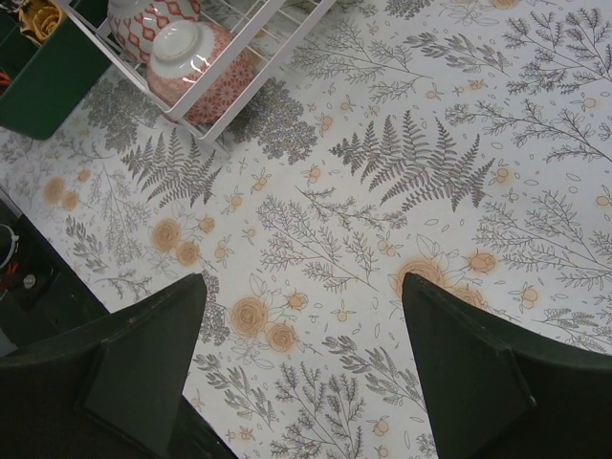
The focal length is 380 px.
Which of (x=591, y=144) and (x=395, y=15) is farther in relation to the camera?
(x=395, y=15)

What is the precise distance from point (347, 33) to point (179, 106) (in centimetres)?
21.4

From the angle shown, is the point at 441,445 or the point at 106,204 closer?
the point at 441,445

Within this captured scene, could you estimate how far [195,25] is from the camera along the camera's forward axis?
36.1cm

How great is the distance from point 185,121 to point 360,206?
0.618ft

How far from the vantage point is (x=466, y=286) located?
0.324 metres

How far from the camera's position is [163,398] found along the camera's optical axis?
0.107m

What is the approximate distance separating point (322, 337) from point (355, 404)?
65mm

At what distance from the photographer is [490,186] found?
0.336 metres

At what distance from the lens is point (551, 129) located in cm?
33.0

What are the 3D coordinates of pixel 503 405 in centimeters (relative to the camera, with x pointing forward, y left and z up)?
(7.2, -3.8, -3.3)

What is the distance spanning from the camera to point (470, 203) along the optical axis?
1.109ft

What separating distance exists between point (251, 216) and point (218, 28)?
193 millimetres

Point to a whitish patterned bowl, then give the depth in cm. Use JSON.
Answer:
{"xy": [144, 19], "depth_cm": 41.1}

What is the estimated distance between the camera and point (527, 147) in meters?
0.333

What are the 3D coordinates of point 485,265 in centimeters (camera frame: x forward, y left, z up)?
(32.3, -15.4, -2.7)

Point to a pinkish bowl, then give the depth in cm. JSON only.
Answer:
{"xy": [196, 57], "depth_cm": 35.3}

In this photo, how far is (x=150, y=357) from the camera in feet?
0.321

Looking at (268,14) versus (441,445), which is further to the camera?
(268,14)
